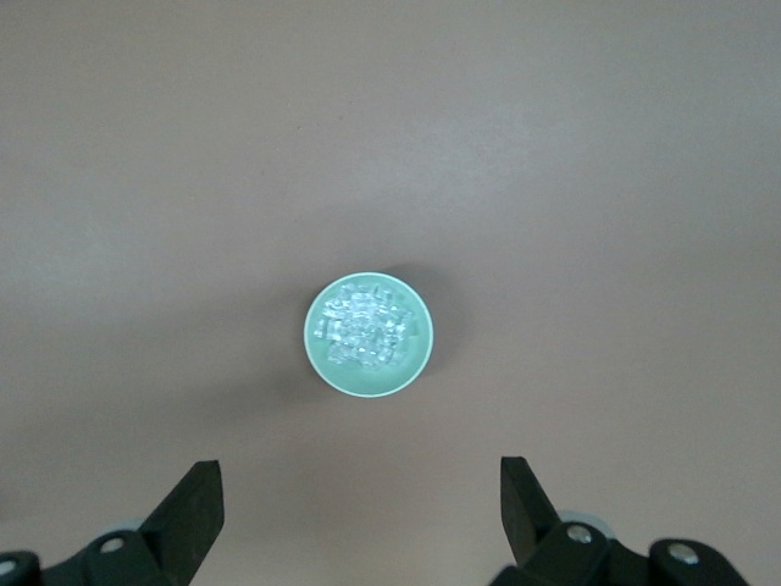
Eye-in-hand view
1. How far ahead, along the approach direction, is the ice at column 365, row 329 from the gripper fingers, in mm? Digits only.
356
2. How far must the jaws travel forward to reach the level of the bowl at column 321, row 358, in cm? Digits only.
34.8
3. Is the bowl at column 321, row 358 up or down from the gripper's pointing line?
down
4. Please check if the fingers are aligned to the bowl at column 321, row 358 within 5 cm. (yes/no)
No
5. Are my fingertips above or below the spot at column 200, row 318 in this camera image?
Below
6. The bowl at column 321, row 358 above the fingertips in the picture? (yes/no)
Yes
